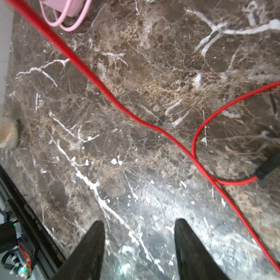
<question>Would the jaws have to travel up or down in the wrist-cam image to be aimed directly at the black plug at (272, 162)?</question>
<answer>Up.</answer>
<question>Tell me the distance from the camera to the black plug at (272, 162). (Unit: inches)</question>
<answer>5 inches.</answer>
<question>How far do I shift left or right to line up with the black plug at (272, 162), in inches?</question>
<answer>4 inches to the right.</answer>
